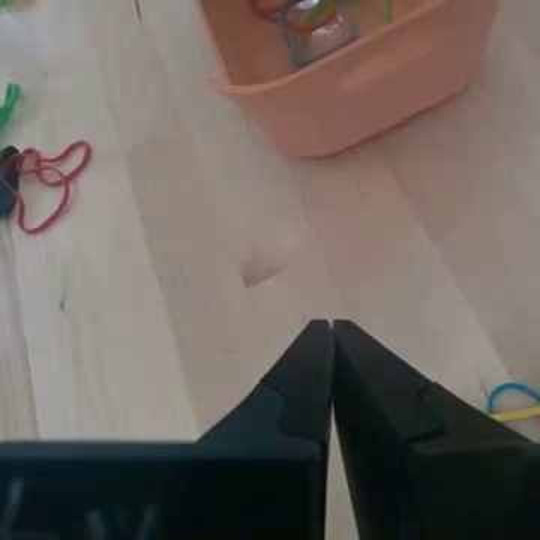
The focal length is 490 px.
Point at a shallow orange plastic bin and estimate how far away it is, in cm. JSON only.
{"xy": [320, 105], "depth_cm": 21.3}
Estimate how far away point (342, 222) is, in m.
0.251
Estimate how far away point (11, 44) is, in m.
0.405
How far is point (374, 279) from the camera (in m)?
0.235
